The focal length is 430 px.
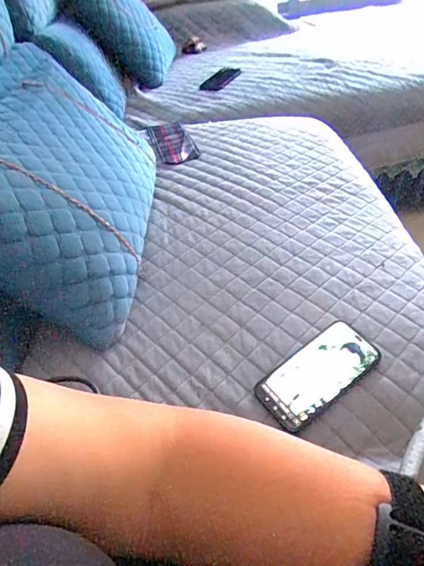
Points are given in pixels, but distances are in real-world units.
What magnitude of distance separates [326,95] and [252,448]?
1316 millimetres

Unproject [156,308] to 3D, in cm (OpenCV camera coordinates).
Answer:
(-8.4, 3.8, 64.7)

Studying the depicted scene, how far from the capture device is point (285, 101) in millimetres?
1309

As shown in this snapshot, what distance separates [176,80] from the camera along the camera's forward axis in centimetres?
143.0

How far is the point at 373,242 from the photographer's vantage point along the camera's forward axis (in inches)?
28.93

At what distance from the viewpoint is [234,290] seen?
2.155 ft

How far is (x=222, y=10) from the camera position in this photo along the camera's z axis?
5.596 ft

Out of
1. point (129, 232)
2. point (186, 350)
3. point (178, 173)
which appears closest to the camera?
point (186, 350)

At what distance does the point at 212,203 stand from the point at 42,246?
1.203 ft

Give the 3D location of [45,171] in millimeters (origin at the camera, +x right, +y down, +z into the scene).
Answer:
(-235, -157, 604)

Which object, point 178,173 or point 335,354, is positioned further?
point 178,173

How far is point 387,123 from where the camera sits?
4.325ft

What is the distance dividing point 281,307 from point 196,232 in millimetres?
227

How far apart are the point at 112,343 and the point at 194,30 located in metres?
1.565

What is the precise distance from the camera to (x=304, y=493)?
234 millimetres

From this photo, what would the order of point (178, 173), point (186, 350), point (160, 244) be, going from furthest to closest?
1. point (178, 173)
2. point (160, 244)
3. point (186, 350)

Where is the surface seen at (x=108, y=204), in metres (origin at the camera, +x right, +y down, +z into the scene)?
(-0.161, -0.122, 0.668)

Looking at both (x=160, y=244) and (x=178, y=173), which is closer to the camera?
(x=160, y=244)

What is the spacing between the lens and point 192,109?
4.229 ft

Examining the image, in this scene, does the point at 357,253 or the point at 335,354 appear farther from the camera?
the point at 357,253

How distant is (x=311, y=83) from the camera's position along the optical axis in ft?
4.468

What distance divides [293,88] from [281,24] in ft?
2.442

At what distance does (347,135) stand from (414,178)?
0.296m
